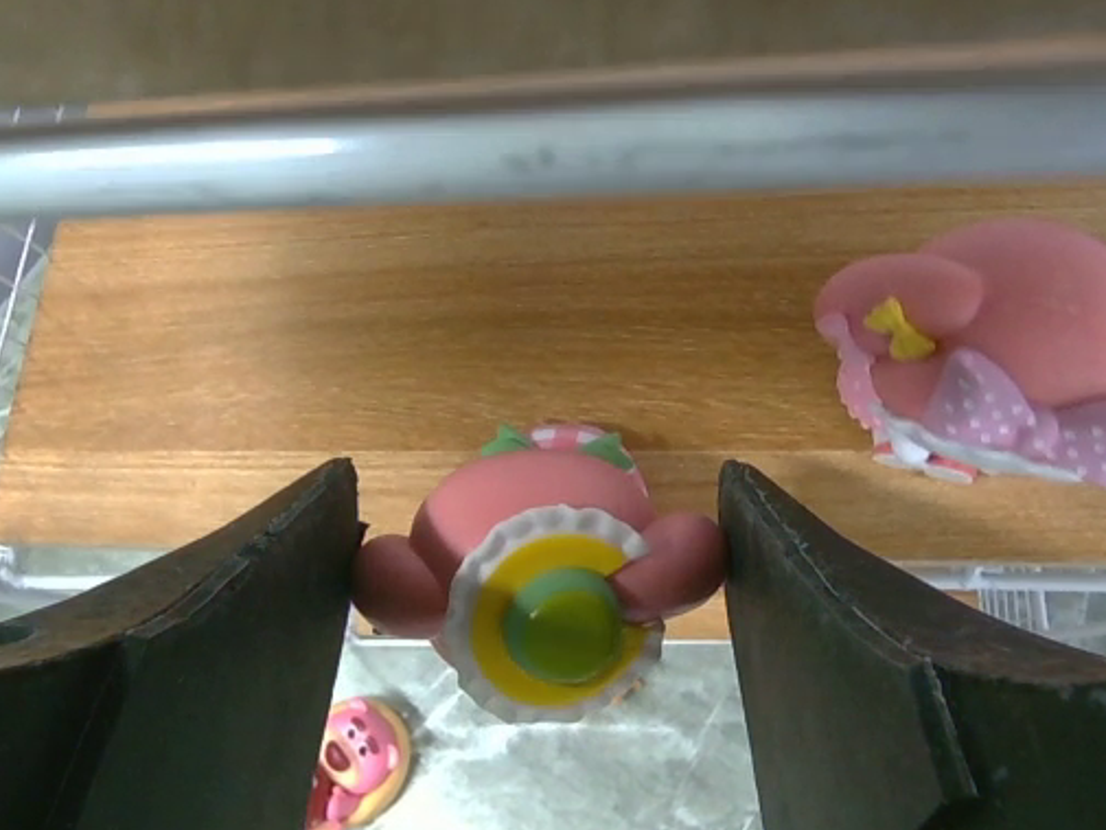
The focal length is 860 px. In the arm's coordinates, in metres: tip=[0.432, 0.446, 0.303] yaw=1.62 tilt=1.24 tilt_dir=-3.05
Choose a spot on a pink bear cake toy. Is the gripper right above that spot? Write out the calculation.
Pink bear cake toy: pixel (1006, 349)
Spot straight below the gripper: (538, 482)
Offset right in the picture ≈ 0.071 m
Offset up in the picture ≈ 0.011 m
Picture right, in the arm's axes = (cos(yaw), sin(yaw)) = (cos(1.62), sin(1.62)) = (-0.049, 0.999)
Picture up, in the arm's axes = (-sin(yaw), cos(yaw)) = (-0.999, -0.049)
Move = offset right × picture right + offset up × picture up = 0.071 × (-0.049, 0.999) + 0.011 × (-0.999, -0.049) = (-0.014, 0.070) m
New position = tip + move = (0.432, 0.446) + (-0.014, 0.070) = (0.418, 0.516) m
Distance to move = √((-0.014)² + 0.070²) = 0.071 m
Lined up (within 0.02 m)? 0.071 ≥ 0.02, so no
